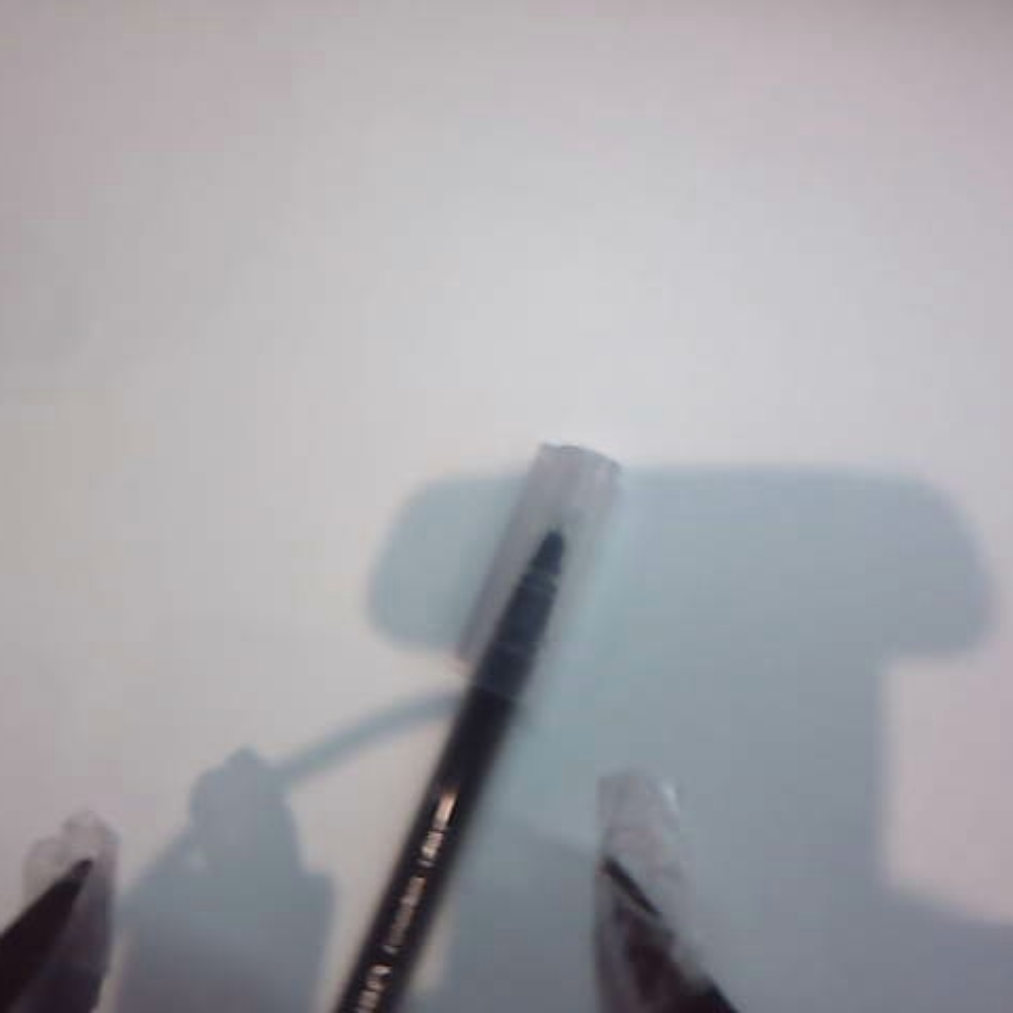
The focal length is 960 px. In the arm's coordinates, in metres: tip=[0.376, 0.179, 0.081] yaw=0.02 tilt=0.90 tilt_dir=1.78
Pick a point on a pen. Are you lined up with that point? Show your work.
Pen: at (480, 720)
Going straight down, the gripper lands at: (445, 865)
Gap right in the image ≈ 0.005 m
Gap up in the image ≈ 0.019 m
Image right, in the arm's axes = (cos(yaw), sin(yaw)) = (cos(0.02), sin(0.02)) = (1.000, 0.020)
Image up, in the arm's axes = (-sin(yaw), cos(yaw)) = (-0.020, 1.000)
Move = gap right × image right + gap up × image up = 0.005 × (1.000, 0.020) + 0.019 × (-0.020, 1.000) = (0.005, 0.019) m
Goal = tip + move = (0.376, 0.179) + (0.005, 0.019) = (0.381, 0.198) m
Distance to move = √(0.005² + 0.019²) = 0.01965 m
Lined up (within 0.02 m)? 0.01965 < 0.02, so yes
